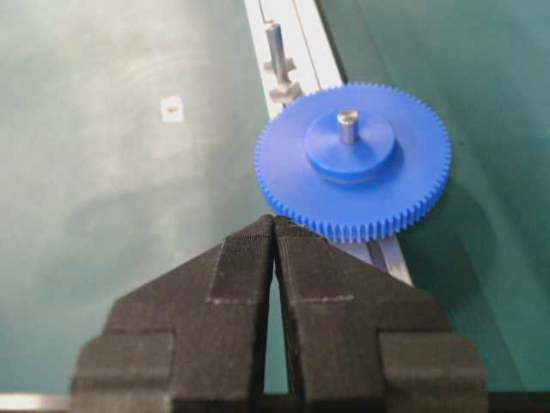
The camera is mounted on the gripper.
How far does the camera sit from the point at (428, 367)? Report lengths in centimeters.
I'd estimate 7.8 cm.
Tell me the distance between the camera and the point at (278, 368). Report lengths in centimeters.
Around 31.1 cm.
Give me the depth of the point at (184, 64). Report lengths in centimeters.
47.8 cm or so.
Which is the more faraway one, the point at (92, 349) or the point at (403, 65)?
That's the point at (403, 65).
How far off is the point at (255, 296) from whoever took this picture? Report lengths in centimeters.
Maybe 10.4 cm.
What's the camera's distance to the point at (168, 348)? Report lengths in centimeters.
Around 8.0 cm.
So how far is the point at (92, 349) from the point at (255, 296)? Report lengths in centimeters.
Just about 3.4 cm.
